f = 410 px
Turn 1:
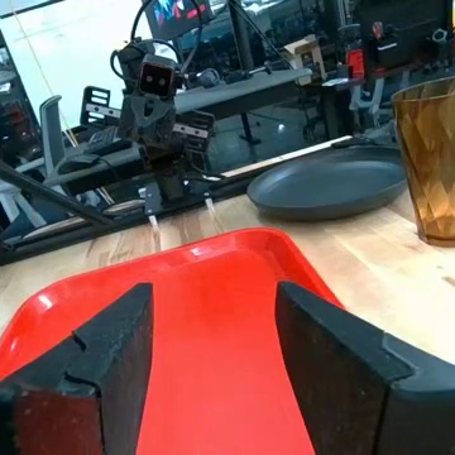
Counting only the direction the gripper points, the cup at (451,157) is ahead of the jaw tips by 29.6 cm.
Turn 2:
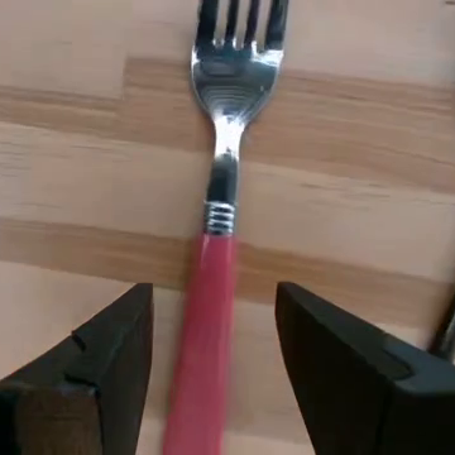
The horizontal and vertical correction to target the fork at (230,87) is 0.6 cm to the right and 5.2 cm up.
